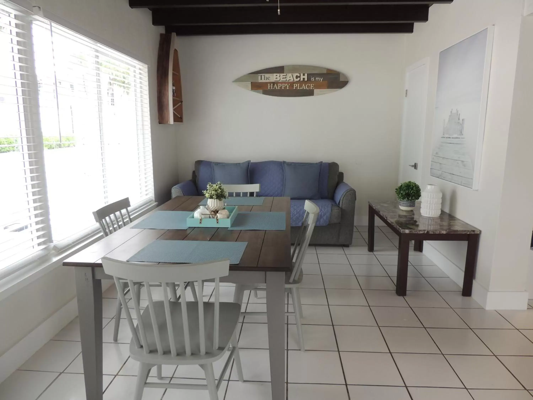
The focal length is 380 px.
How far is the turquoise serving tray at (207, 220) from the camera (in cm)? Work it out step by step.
Opposite edges: (187, 218), (235, 218)
Real span ≈ 30.1 cm
Span in pixels = 235 - 187 = 48 px
Distance from the camera = focal length × real span / span in pixels = 380 × 30.1 / 48 = 238.3 cm
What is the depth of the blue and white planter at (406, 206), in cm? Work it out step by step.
Opposite edges: (398, 205), (415, 205)
Real span ≈ 16.0 cm
Span in pixels = 415 - 398 = 17 px
Distance from the camera = focal length × real span / span in pixels = 380 × 16.0 / 17 = 357.6 cm
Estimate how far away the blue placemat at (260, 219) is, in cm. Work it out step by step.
Opposite edges: (233, 221), (285, 221)
Real span ≈ 33.3 cm
Span in pixels = 285 - 233 = 52 px
Distance from the camera = focal length × real span / span in pixels = 380 × 33.3 / 52 = 243.3 cm
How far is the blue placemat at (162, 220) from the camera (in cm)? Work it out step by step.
Opposite edges: (131, 227), (187, 227)
Real span ≈ 37.0 cm
Span in pixels = 187 - 131 = 56 px
Distance from the camera = focal length × real span / span in pixels = 380 × 37.0 / 56 = 251.1 cm
